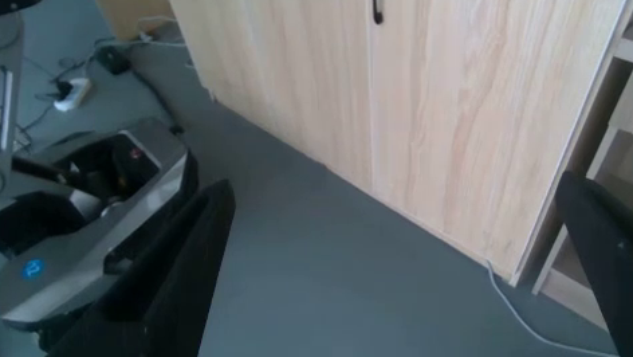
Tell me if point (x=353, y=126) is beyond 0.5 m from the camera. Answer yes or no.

Yes.

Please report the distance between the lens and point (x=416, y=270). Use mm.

It's roughly 1023 mm from the lens.

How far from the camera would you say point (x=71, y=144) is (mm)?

The camera is 1174 mm from point (x=71, y=144).

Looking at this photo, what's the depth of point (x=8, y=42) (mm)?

That's 826 mm.

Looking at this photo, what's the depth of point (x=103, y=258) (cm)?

Its depth is about 96.4 cm.

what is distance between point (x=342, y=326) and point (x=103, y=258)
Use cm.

Just about 53.1 cm.

